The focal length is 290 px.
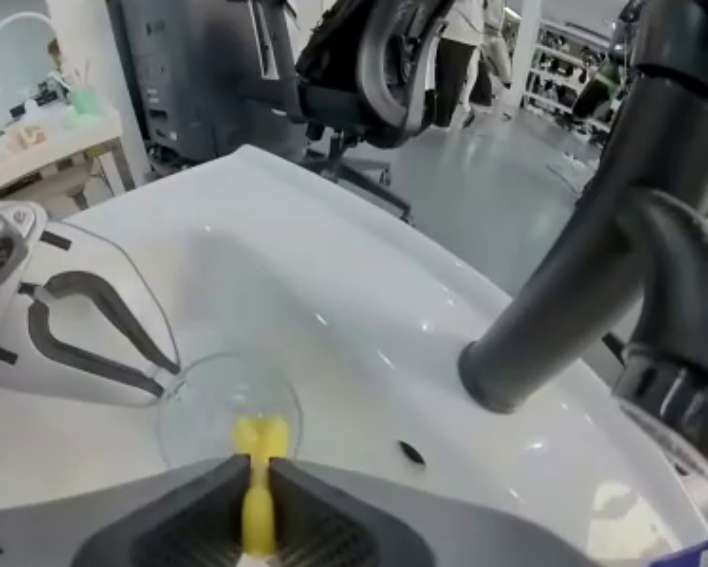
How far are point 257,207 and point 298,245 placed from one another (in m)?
0.066

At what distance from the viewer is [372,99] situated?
2.300 feet

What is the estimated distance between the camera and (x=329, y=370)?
0.172 metres

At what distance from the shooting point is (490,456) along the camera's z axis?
13.9 centimetres

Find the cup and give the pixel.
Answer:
(228,404)

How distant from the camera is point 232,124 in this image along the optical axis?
1046 mm

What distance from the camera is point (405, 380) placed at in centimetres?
16.2

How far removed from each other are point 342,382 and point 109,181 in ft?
5.513

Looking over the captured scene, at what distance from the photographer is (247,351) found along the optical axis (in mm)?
177

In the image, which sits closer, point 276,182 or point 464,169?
point 276,182

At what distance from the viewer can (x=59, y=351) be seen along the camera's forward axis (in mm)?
90

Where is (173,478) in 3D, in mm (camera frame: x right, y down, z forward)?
(-56, 65, 67)

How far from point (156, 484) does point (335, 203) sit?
246mm

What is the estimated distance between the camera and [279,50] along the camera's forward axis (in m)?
0.657

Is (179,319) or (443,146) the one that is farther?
(443,146)

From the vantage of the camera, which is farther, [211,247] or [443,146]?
[443,146]

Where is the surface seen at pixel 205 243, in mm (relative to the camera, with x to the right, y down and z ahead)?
(-120, -36, 214)

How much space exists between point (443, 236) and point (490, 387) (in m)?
1.107
